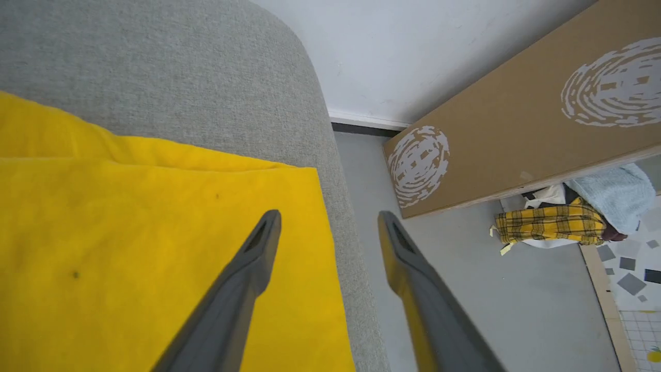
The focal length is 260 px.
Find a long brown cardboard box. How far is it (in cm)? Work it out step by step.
Position in the image: (516, 123)
Edge pixels: (516, 55), (552, 183)
Size in the image = sqrt((552 - 516)**2 + (183 - 55)**2) = 133 px
Physical size ~ 25.4 cm
Distance = focal length * physical size / size in the image = 260 * 25.4 / 133 = 49.7 cm
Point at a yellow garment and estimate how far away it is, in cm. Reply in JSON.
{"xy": [154, 248], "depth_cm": 11.3}
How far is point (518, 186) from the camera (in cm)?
49.5
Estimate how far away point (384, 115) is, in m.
0.706
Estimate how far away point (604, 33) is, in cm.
37.7
